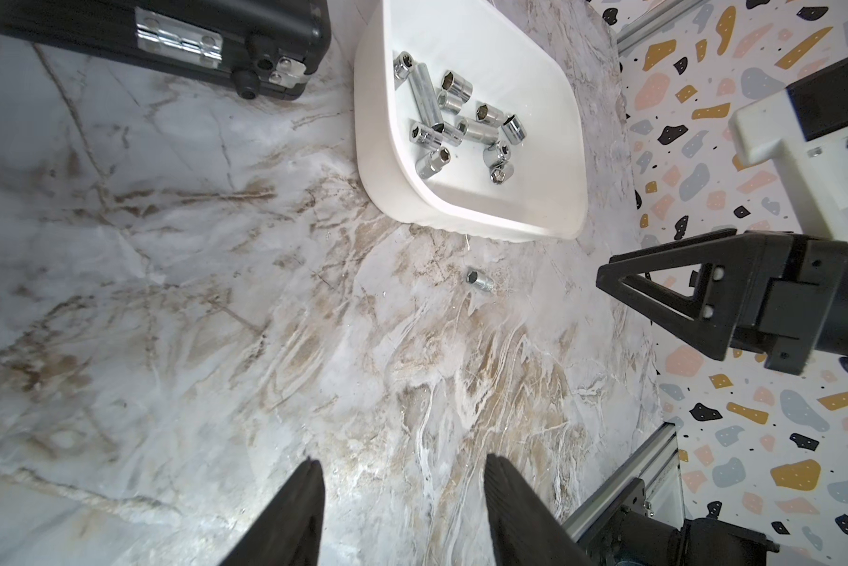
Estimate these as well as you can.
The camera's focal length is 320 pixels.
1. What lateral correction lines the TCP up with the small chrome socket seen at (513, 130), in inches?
4.6in right.
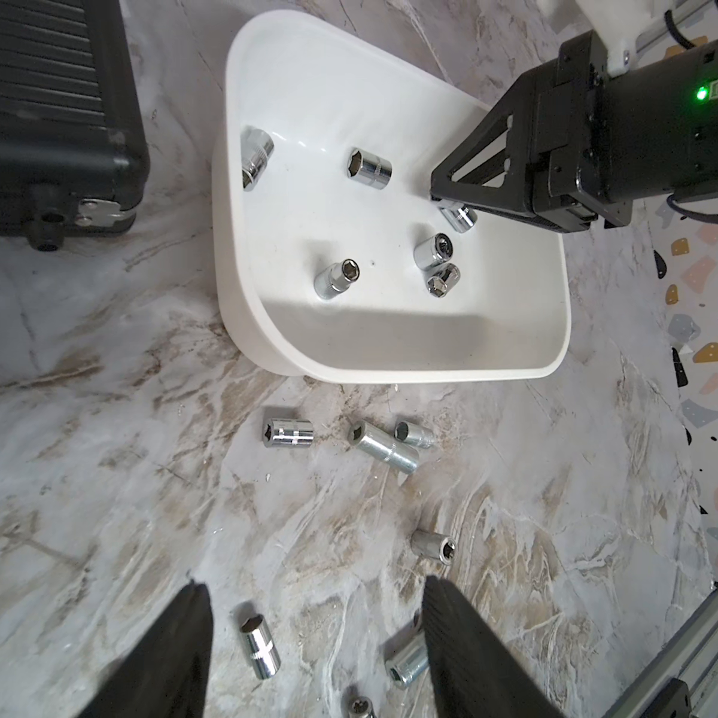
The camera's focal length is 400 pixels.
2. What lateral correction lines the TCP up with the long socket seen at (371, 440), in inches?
1.2in right.
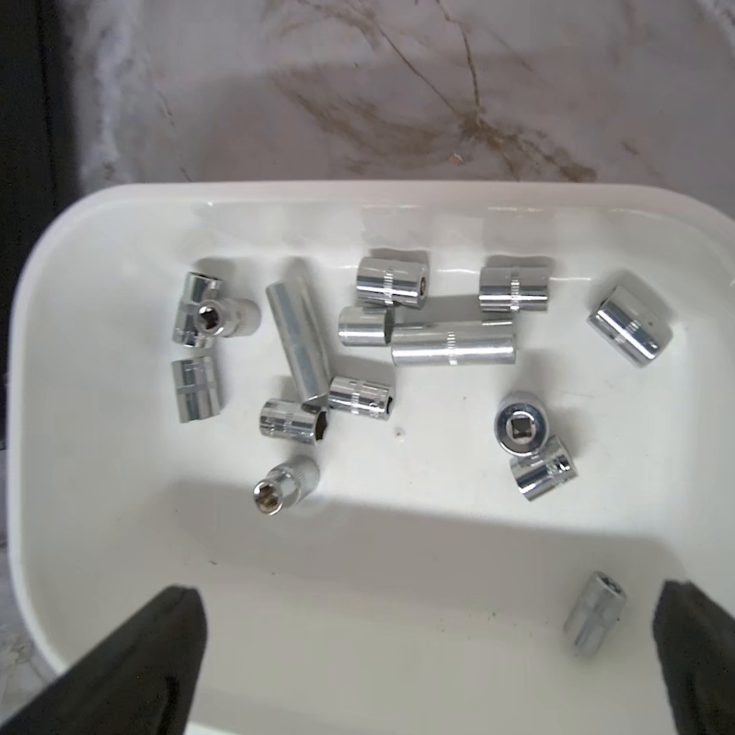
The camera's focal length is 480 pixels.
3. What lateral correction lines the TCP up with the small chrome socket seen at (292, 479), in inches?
2.3in left.
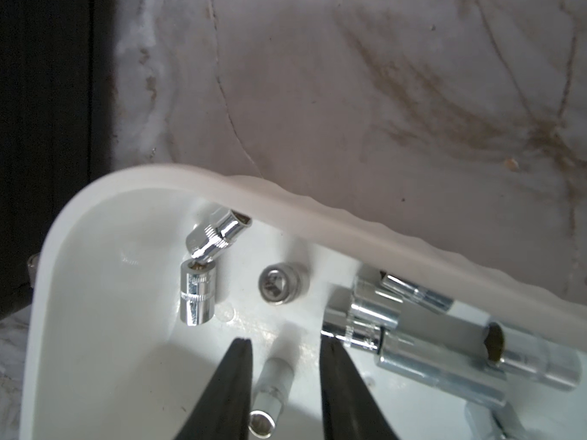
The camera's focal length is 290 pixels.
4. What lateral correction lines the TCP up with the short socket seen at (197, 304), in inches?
1.7in left.
